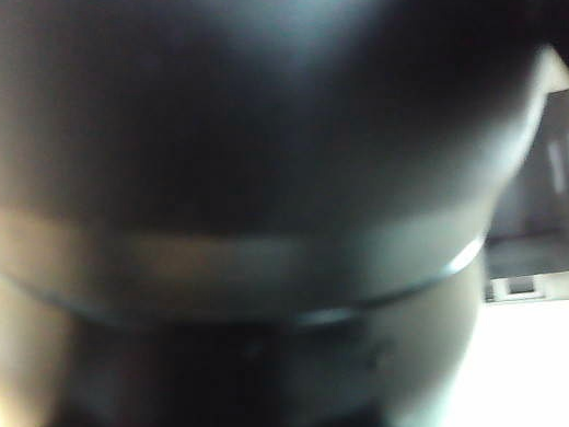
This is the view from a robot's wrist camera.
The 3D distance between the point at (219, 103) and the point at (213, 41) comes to 0.3 in.
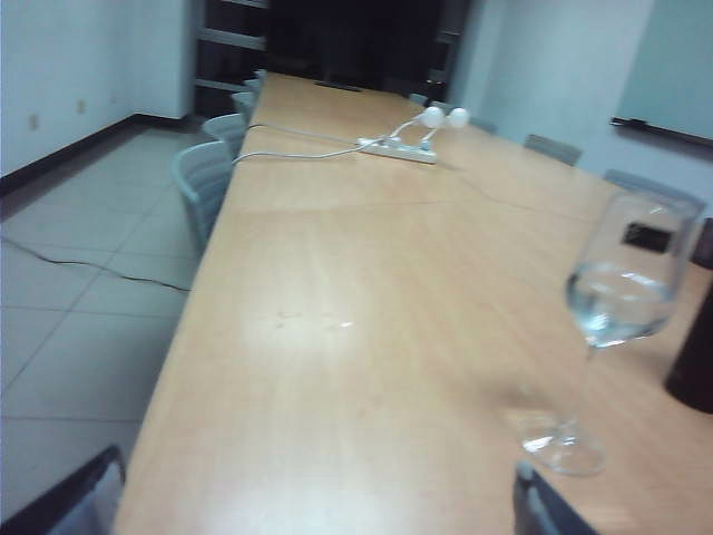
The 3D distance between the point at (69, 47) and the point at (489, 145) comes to 116.3 in.
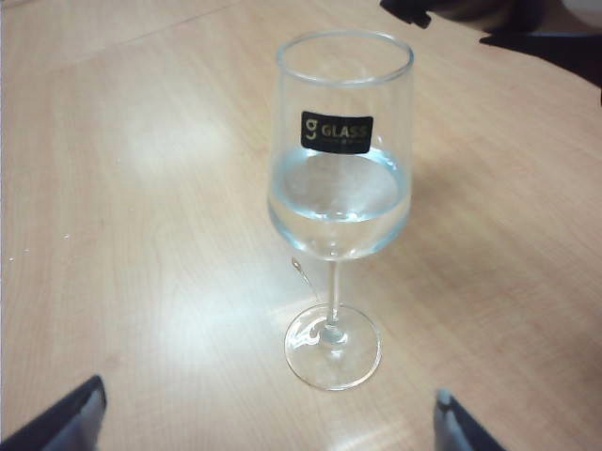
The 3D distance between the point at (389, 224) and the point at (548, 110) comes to 20.6 in.
